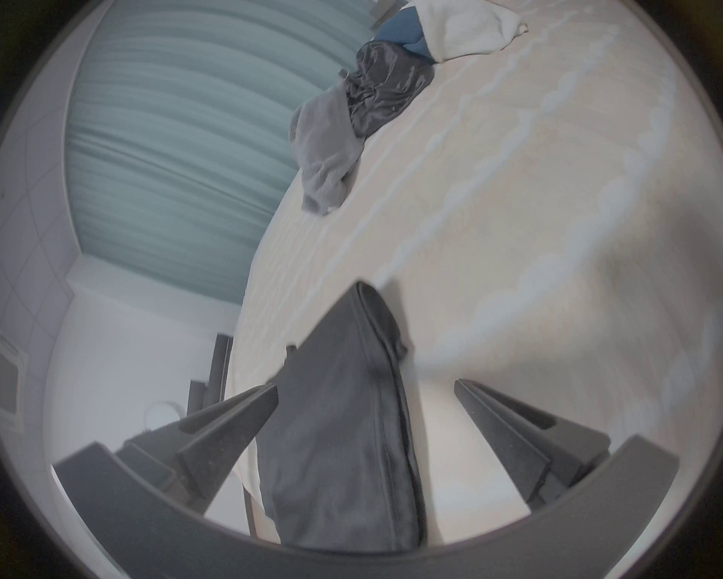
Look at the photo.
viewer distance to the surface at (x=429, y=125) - 0.159 m
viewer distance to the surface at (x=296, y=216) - 0.512 m
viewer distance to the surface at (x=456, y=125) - 0.129 m
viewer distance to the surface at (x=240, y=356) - 0.666 m
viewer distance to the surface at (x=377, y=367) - 0.113 m
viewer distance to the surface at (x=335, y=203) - 0.268 m
